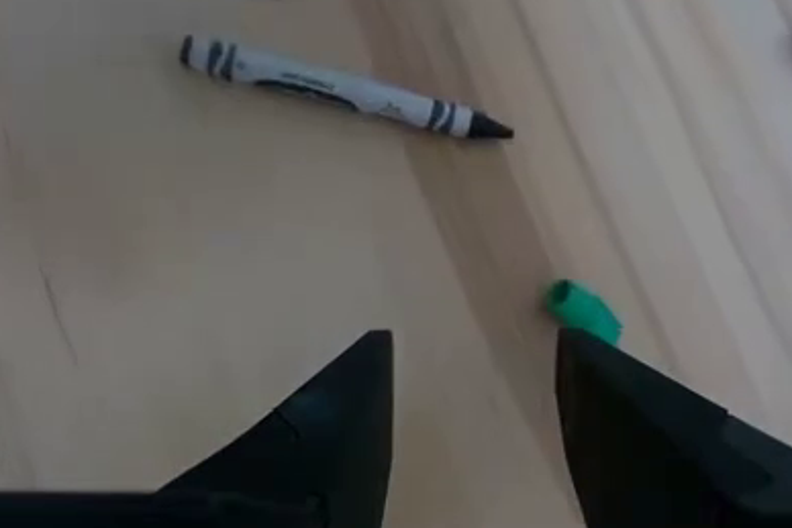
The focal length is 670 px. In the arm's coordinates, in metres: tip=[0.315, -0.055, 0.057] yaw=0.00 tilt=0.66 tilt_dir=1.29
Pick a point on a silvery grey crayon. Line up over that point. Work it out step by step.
Silvery grey crayon: pixel (233, 64)
Going straight down, the gripper lands at: (403, 378)
Error right in the image: about -0.047 m
Error up in the image: about 0.080 m
Image right, in the arm's axes = (cos(yaw), sin(yaw)) = (cos(0.00), sin(0.00)) = (1.000, 0.000)
Image up, in the arm's axes = (-sin(yaw), cos(yaw)) = (0.000, 1.000)
Move = error right * image right + error up * image up = -0.047 * (1.000, 0.000) + 0.080 * (0.000, 1.000) = (-0.047, 0.080) m
Goal = tip + move = (0.315, -0.055) + (-0.047, 0.080) = (0.268, 0.025) m
Distance to move = sqrt((-0.047)^2 + 0.080^2) = 0.093 m
Lined up to begin with (within 0.02 m)? 0.093 >= 0.02, so no
